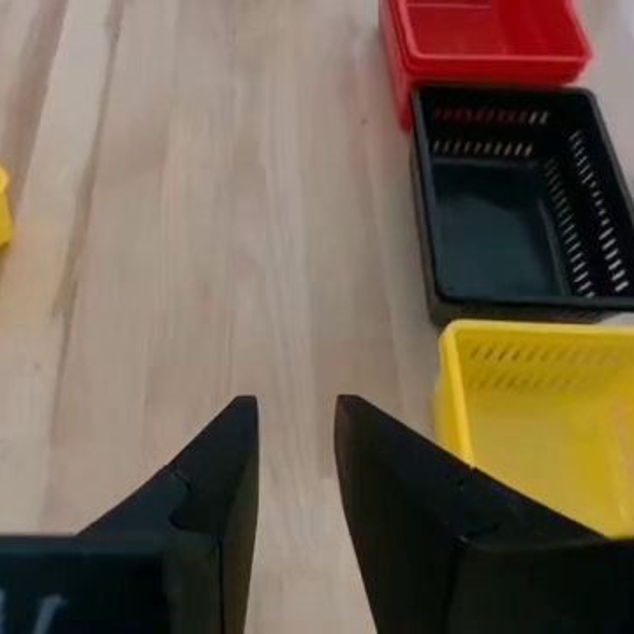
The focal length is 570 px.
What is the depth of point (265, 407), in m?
0.305
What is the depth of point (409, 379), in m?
0.314
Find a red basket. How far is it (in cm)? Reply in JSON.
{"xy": [455, 41], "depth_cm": 44.1}
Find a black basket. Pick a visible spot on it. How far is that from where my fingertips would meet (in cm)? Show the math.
Where the fingertips would meet: pixel (294, 418), depth ≈ 10.9 cm
Black basket: pixel (538, 256), depth ≈ 35.1 cm
Ahead = object depth − fingertip depth = 35.1 − 10.9 = 24.2 cm
Right of the fingertips ≈ 17.5 cm
Down from the fingertips ≈ -5.9 cm
Straight-line distance = √(ahead² + right² + down²) = √(24.2² + 17.5² + (-5.9)²) = 30.4 cm
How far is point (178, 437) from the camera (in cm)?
29.6
